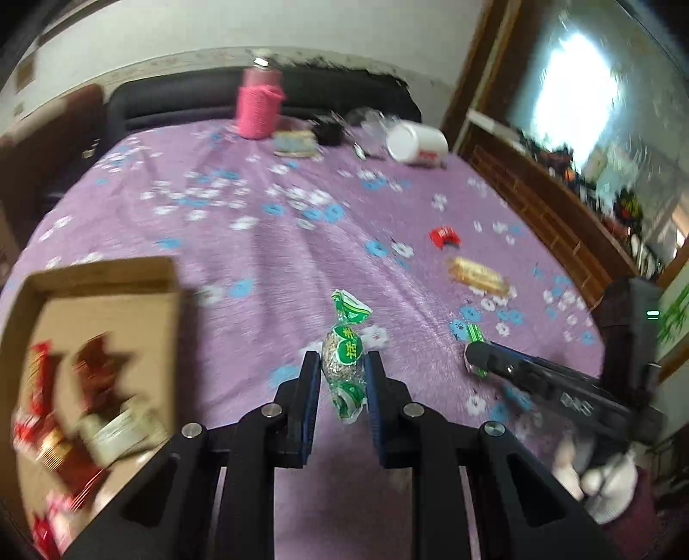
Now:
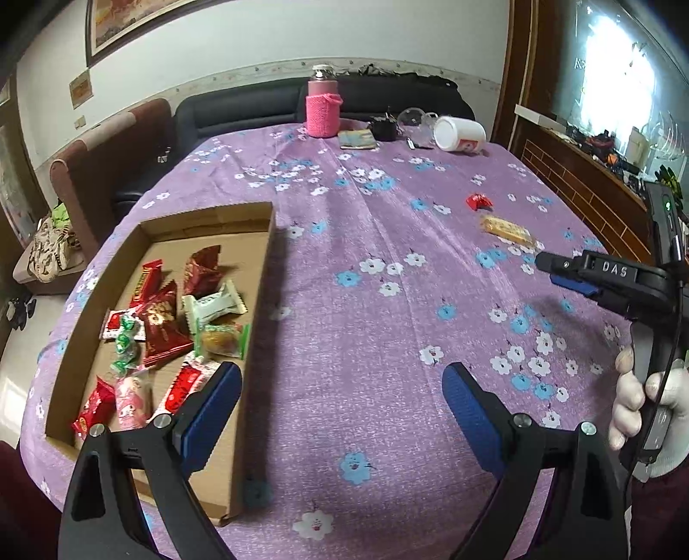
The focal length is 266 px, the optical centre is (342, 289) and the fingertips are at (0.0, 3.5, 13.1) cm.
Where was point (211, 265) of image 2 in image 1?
[101, 366]
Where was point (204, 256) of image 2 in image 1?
[91, 355]
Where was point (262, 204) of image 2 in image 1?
[158, 259]
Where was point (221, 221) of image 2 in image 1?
[113, 280]
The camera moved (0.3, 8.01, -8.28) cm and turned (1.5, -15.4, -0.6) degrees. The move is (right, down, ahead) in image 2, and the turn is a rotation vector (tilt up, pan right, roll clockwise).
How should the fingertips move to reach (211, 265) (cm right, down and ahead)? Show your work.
In image 1: (101, 366)
Lens distortion: too large to triangulate
Depth by eye ≈ 24.7 cm
Right of the camera ≈ -13.4 cm
Down from the camera ≈ -2.5 cm
Offset = (right, down, depth) − fingertips = (-13.4, -2.5, 24.7) − (0.0, 3.5, 13.1) = (-13.4, -6.0, 11.6) cm
Is that point where the fingertips would close? no
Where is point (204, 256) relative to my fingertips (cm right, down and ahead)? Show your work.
In image 1: (91, 355)
Lens distortion: too large to triangulate
Depth by eye ≈ 23.9 cm
Right of the camera ≈ -13.8 cm
Down from the camera ≈ -3.3 cm
Offset = (right, down, depth) − fingertips = (-13.8, -3.3, 23.9) − (0.0, 3.5, 13.1) = (-13.8, -6.8, 10.8) cm
Is that point where the fingertips would close? no
